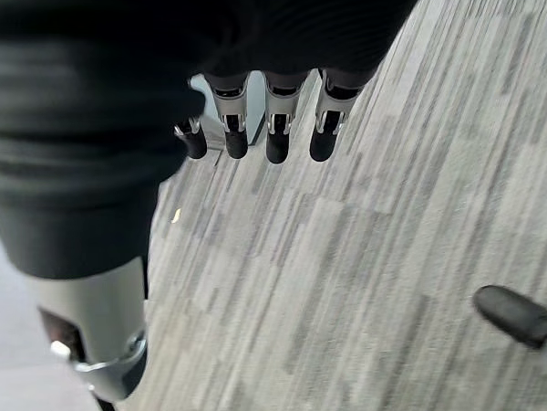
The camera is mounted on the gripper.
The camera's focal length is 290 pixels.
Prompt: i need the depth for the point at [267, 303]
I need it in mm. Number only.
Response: 789

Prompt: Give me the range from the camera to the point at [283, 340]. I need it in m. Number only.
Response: 0.731

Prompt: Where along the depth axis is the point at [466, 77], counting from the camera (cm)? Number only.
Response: 65.8

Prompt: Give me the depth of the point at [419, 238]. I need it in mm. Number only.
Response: 614

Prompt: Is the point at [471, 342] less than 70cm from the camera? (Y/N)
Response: Y

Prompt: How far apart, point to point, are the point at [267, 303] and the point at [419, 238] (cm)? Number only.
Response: 41.7

